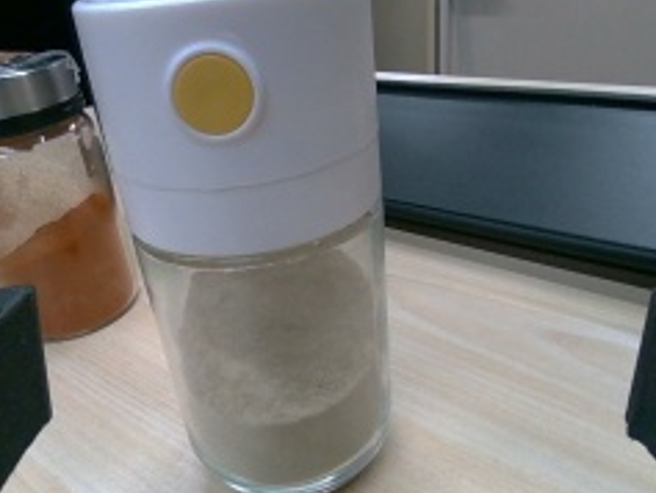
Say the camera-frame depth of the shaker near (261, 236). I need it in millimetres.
Close to 127 mm.
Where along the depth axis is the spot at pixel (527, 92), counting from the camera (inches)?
Around 19.4 in.
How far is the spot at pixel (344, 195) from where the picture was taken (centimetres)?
Its depth is about 13.1 cm.
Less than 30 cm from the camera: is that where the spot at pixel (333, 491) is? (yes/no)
Yes.
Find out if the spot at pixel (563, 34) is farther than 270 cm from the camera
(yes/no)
No.
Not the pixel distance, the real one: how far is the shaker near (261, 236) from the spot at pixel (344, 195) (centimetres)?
Around 2.0 cm.
